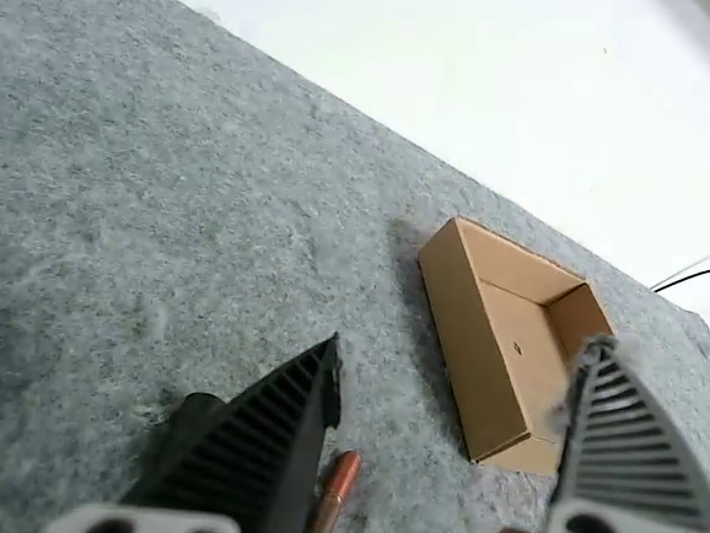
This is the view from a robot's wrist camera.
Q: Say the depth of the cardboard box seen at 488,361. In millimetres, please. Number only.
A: 293
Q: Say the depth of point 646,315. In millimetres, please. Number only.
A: 598
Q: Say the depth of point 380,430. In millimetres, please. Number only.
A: 260
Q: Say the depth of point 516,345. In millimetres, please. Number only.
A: 383
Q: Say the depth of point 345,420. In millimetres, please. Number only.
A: 251
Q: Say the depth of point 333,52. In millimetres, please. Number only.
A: 427
